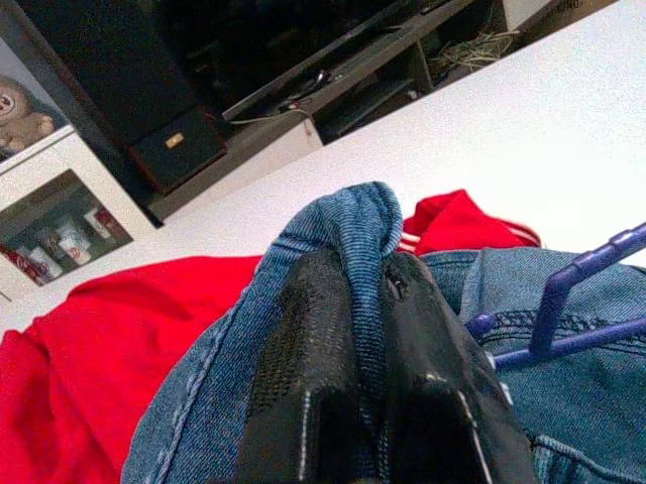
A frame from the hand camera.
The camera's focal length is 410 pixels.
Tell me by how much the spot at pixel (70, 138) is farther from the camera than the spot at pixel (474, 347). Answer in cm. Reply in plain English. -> The spot at pixel (70, 138) sits 89.9 cm further back.
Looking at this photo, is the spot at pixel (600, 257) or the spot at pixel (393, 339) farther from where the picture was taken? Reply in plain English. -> The spot at pixel (600, 257), by depth.
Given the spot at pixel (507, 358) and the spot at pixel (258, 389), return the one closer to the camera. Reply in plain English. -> The spot at pixel (258, 389) is nearer the lens.
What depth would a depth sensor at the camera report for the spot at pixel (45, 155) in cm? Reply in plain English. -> Close to 95.0 cm.
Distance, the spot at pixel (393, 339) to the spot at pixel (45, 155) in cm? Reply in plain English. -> It's about 112.3 cm.
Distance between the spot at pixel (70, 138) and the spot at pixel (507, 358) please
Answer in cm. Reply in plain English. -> Around 110.3 cm.
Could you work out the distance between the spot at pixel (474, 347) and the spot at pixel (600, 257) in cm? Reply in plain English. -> My estimate is 6.6 cm.
